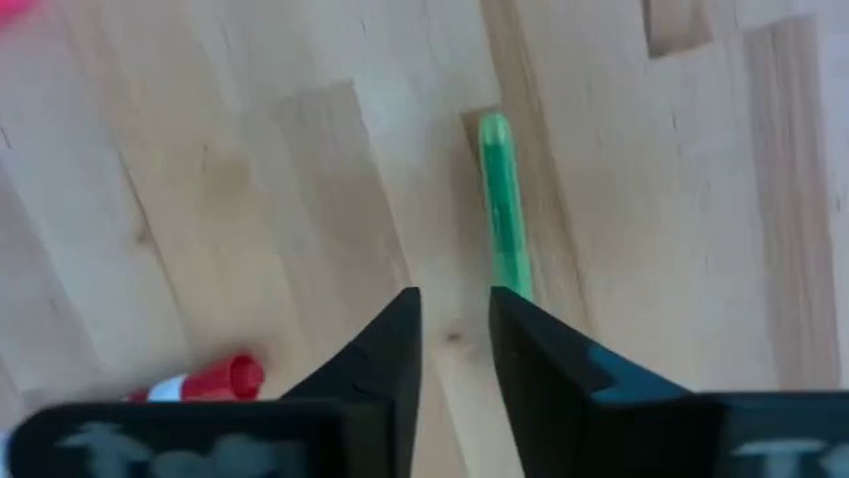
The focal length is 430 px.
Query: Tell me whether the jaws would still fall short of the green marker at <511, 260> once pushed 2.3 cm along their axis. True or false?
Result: True.
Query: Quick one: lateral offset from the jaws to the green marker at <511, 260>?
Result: Right by 2.0 cm.
